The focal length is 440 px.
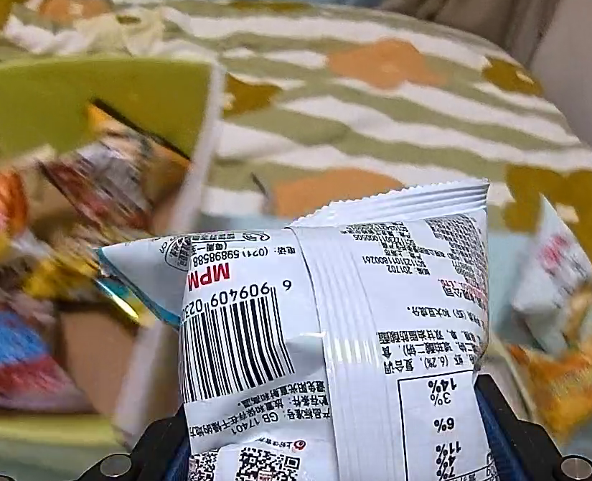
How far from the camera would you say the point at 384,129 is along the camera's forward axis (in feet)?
2.705

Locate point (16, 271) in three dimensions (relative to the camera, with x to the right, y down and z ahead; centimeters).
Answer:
(-22.0, 2.0, 29.6)

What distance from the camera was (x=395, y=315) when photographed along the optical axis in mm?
87

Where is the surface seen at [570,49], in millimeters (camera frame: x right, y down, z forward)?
(820, -608, 1081)

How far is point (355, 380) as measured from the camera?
0.078m

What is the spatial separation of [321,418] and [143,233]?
1.023 ft

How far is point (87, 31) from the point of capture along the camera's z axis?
891 mm

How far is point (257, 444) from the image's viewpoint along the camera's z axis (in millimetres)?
75

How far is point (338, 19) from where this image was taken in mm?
1043

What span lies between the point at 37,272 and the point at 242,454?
0.293 metres

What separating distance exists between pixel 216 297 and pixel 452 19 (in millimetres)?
1471

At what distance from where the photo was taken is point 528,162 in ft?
2.630

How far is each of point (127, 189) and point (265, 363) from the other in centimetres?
29.6

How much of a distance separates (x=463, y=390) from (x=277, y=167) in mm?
659

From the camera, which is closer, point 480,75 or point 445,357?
point 445,357

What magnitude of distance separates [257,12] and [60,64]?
0.823 metres

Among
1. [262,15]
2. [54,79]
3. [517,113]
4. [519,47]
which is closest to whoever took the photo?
[54,79]

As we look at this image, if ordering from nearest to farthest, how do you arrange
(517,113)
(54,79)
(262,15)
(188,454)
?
(188,454) < (54,79) < (517,113) < (262,15)

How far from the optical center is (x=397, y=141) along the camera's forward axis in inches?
31.77

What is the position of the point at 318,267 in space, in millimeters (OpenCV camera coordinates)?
(5, 6, 94)

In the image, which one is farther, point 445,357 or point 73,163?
point 73,163

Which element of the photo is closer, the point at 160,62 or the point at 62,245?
the point at 62,245

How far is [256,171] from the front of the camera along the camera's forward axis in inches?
27.97
